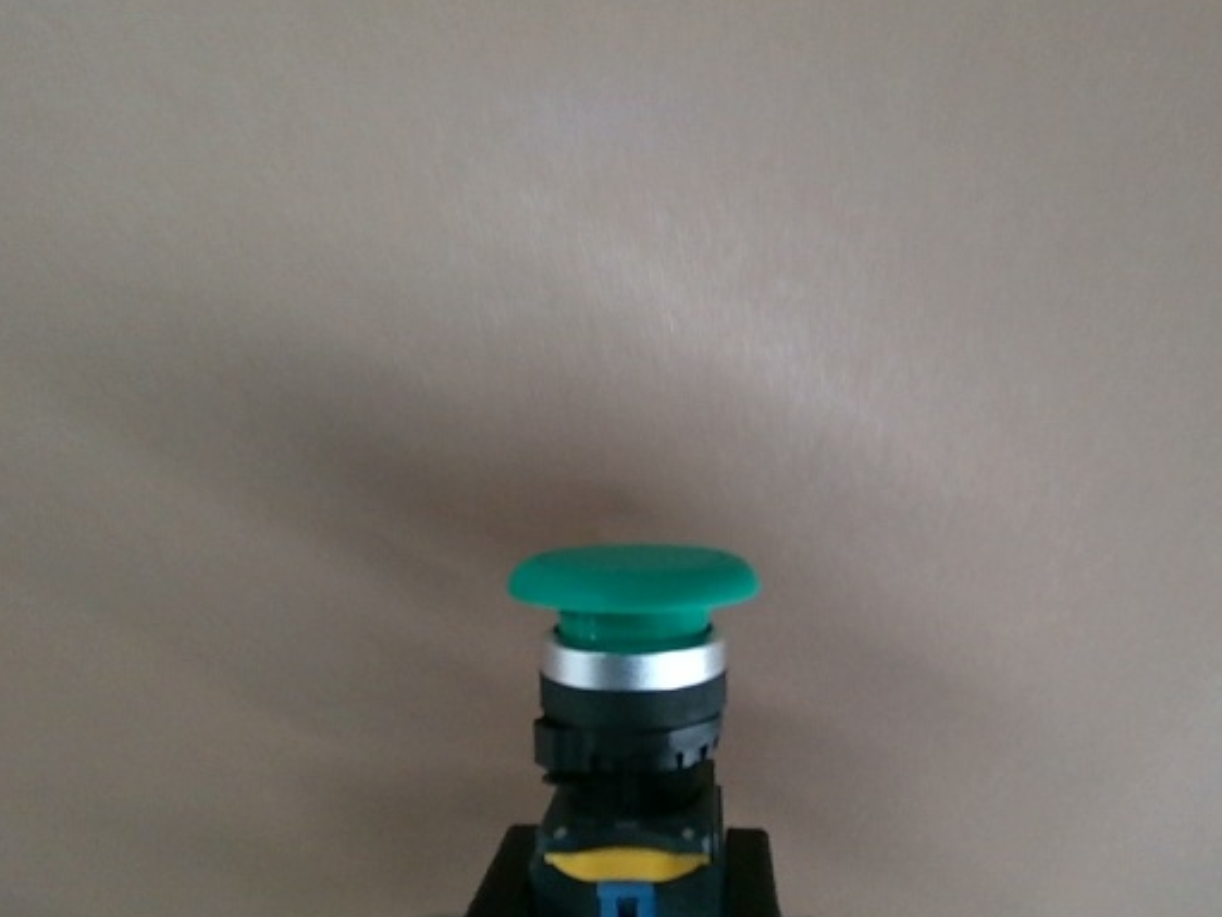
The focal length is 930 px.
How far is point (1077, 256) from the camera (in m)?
0.203
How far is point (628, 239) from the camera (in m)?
0.197
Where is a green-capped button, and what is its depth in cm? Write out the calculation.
Pixel: (626, 595)
Opposite edges: (521, 599), (743, 599)
Apparent span = 743 - 521 = 222 px
True span: about 3.2 cm
Depth = focal length * true span / apparent span = 930 * 3.2 / 222 = 13.4 cm
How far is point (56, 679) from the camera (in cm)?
20.5
